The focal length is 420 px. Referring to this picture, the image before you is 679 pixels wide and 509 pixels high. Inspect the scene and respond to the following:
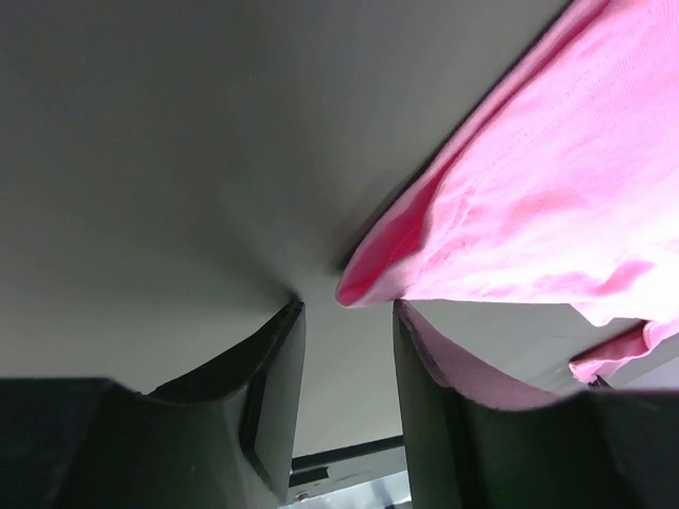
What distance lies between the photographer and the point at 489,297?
187mm

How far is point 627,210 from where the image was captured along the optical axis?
166 millimetres

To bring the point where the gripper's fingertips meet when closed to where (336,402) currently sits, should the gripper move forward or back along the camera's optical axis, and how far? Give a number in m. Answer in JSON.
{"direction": "forward", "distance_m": 0.105}

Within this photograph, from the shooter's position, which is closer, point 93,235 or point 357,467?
point 93,235

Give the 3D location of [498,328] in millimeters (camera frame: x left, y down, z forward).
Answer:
(-93, 44, 251)

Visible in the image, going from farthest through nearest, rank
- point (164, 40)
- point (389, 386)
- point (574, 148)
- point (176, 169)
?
point (389, 386) > point (574, 148) > point (176, 169) > point (164, 40)

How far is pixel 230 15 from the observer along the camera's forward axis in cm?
6.7

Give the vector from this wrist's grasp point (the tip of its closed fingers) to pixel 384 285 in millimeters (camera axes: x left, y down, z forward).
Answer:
(-12, -9, -11)

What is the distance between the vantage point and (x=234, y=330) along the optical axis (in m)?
0.147

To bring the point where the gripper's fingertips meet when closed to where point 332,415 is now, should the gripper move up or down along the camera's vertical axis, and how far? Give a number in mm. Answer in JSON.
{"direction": "down", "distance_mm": 87}

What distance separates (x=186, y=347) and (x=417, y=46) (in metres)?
0.119

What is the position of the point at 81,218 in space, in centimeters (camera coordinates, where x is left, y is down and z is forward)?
(5.7, -0.8, 8.8)

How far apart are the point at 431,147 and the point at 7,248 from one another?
0.100 m

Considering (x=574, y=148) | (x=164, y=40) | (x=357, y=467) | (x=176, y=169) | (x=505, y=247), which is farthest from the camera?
(x=357, y=467)

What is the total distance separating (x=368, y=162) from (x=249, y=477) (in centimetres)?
7.3

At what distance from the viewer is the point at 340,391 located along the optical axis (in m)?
0.239

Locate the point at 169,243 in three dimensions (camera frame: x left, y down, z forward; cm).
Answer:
(4.4, -0.3, 10.3)

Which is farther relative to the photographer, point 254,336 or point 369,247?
point 369,247

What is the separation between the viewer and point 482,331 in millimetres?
246

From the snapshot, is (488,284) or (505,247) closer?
(505,247)

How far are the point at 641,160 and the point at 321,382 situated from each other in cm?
17.0

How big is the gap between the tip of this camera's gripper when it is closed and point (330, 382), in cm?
8.8

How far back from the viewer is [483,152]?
111 millimetres

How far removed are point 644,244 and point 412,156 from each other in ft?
0.555

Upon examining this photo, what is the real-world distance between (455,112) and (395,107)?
0.057ft

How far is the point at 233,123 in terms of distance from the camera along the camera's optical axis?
0.272ft

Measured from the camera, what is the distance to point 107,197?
0.086 m
